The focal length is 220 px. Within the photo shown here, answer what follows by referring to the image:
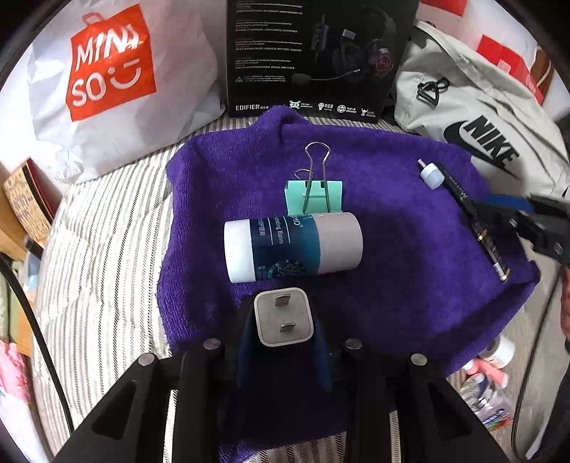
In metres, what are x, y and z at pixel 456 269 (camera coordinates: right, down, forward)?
(0.157, 0.021, 0.150)

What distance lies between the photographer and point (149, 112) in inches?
5.53

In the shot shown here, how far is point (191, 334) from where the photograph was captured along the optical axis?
0.287ft

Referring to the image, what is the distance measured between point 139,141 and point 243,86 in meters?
0.129

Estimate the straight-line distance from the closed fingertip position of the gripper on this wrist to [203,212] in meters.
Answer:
0.077

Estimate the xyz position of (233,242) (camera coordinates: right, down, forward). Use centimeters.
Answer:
(-2.5, -0.2, 10.9)

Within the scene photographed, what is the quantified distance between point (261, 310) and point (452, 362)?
5.87 inches

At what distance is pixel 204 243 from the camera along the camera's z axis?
0.124 m

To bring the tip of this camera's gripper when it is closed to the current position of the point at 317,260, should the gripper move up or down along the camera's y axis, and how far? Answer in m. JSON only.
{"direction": "up", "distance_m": 0.027}

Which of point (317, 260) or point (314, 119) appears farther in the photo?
point (314, 119)

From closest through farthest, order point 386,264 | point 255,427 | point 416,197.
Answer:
point 255,427 → point 386,264 → point 416,197

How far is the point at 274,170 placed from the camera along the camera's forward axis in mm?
177

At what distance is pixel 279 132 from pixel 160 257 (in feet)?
0.446

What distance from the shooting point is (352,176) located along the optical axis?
188 millimetres

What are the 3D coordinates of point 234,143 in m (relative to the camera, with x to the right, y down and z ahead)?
(-0.038, -0.083, 0.159)

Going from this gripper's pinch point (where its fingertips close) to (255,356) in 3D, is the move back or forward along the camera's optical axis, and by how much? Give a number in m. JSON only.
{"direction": "back", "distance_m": 0.019}

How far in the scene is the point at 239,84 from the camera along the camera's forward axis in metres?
0.195

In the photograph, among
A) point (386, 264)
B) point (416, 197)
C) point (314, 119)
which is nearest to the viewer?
point (386, 264)

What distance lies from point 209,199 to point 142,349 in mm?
115

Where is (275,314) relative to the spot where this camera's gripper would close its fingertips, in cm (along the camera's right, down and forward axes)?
(-0.3, -0.3, -3.0)

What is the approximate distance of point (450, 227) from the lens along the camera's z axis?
17.3cm

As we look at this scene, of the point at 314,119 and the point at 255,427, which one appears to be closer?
the point at 255,427

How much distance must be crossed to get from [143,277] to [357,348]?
14.5 centimetres

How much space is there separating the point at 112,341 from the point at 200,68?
0.817ft

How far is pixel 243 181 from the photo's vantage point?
0.169 metres

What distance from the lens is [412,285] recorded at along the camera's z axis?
0.141 m

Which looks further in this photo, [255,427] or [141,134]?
[141,134]
